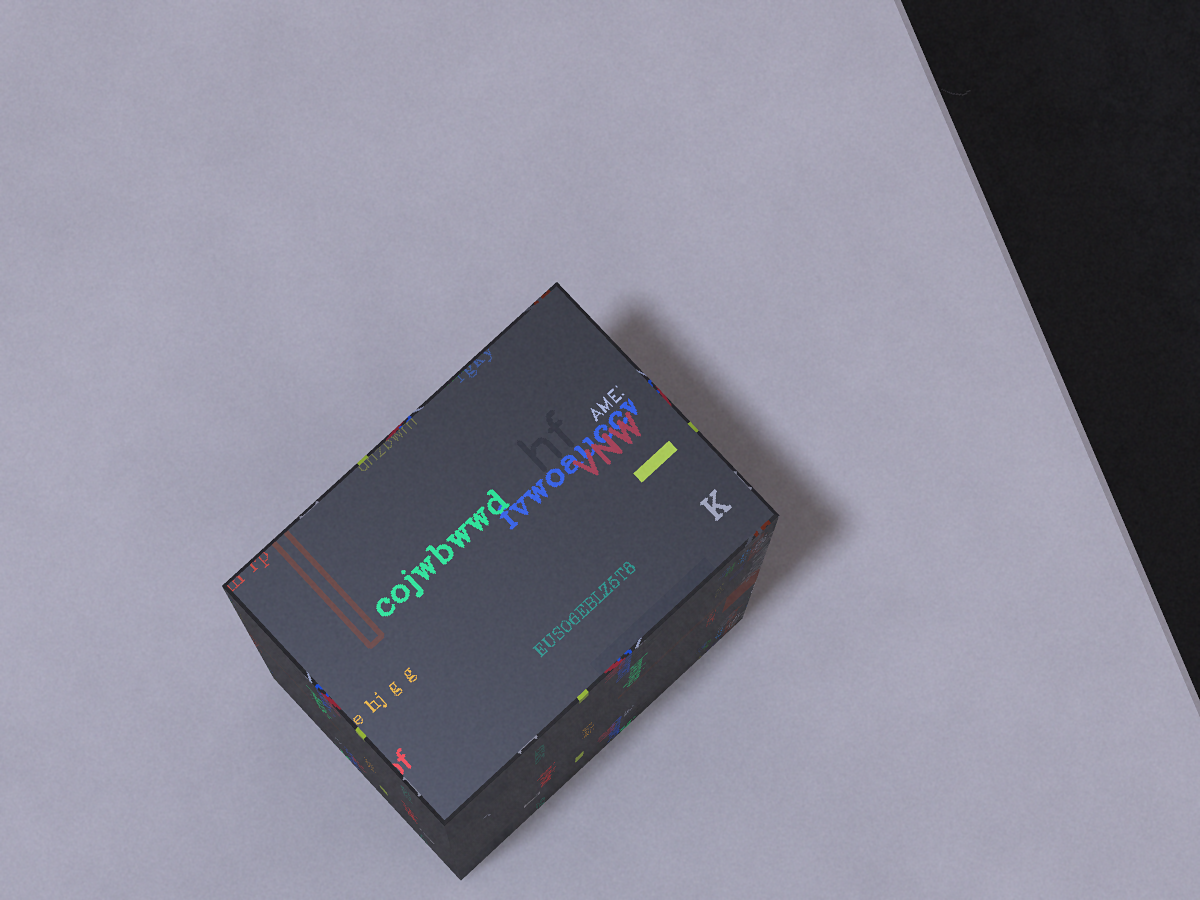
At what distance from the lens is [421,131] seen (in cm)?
96.8

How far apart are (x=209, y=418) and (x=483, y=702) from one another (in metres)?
0.191

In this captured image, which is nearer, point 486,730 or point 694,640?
point 486,730

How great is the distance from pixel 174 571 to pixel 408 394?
0.071m

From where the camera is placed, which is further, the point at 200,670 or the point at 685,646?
the point at 200,670

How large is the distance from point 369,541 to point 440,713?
3.8 cm

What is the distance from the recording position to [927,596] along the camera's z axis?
94.9 centimetres

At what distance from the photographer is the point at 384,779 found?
85.3 centimetres

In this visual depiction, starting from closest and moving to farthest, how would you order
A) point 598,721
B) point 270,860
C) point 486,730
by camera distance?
point 486,730 → point 598,721 → point 270,860

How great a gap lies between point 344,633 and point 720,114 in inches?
9.10

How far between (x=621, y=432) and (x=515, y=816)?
0.457 ft

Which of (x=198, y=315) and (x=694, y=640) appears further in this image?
(x=198, y=315)

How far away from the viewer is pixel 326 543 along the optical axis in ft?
2.600

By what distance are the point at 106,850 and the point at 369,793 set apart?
0.064 meters

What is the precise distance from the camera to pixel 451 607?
0.791 m

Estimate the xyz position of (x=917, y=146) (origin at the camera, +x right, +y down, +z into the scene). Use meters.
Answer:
(0.078, -0.075, 0.969)

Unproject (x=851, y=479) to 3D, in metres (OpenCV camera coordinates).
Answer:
(0.061, 0.007, 0.953)

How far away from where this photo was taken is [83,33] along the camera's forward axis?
38.23 inches

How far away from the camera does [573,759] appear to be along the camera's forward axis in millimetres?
898

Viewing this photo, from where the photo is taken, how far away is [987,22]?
1.713 metres

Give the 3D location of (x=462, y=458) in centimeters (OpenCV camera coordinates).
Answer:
(-2.8, 0.2, 79.6)

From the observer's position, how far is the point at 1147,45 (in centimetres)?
171.2

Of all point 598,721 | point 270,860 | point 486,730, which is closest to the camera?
point 486,730
